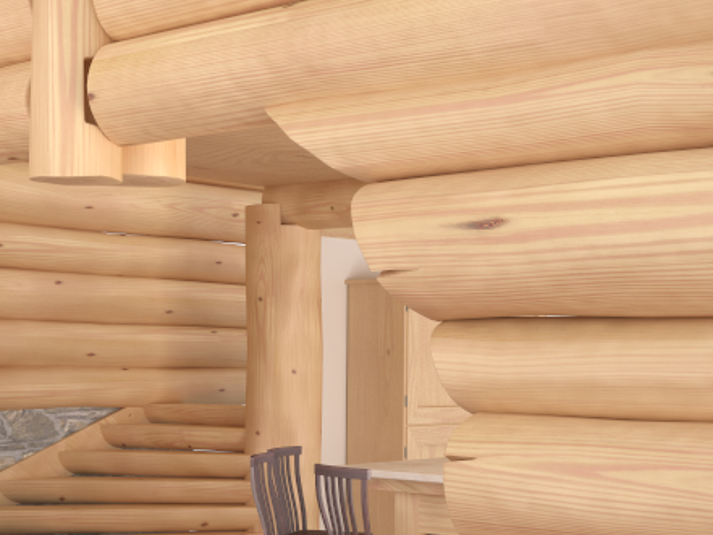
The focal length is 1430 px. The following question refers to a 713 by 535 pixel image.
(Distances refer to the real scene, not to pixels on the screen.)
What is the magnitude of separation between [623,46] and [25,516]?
6427 mm

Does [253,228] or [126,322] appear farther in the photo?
[126,322]

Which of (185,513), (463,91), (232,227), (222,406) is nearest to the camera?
(463,91)

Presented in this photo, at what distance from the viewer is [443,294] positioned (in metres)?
4.89

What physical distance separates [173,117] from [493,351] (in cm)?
192

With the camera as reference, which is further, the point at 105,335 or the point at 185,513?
the point at 105,335

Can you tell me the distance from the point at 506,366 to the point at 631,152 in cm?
81

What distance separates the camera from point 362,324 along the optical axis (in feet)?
35.3

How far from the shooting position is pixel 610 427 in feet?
14.7

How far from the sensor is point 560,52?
471 centimetres

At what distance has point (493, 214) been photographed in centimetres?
470

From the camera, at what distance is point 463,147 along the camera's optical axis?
496cm

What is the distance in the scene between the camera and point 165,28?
6.20m

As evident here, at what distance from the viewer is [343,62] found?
5.30 metres

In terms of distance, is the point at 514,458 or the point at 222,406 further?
the point at 222,406

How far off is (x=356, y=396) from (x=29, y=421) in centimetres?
239

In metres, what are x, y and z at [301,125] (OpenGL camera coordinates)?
(-0.21, 0.53, -5.45)

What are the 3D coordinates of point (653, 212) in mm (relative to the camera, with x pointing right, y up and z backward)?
(889, 163, -4289)

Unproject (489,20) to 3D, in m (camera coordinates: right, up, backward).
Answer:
(0.44, 0.82, -4.83)

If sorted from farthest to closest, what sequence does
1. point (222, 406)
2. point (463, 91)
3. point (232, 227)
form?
point (232, 227) > point (222, 406) > point (463, 91)

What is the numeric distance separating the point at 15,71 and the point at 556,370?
3.29 m

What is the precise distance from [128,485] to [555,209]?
20.4ft

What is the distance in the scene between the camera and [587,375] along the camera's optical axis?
15.0ft
